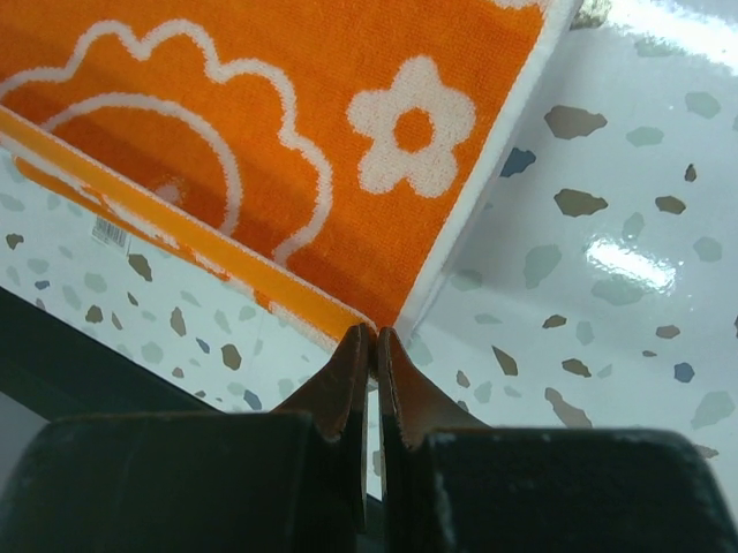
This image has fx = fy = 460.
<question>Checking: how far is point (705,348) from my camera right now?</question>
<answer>18.3 centimeters</answer>
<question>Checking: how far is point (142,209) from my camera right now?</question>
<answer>16.2 centimeters</answer>
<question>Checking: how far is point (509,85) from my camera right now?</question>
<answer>15.6 centimeters</answer>
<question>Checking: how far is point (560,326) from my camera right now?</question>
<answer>20.0 centimeters</answer>
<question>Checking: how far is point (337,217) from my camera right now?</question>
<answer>17.7 centimeters</answer>
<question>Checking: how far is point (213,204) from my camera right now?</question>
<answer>18.8 centimeters</answer>
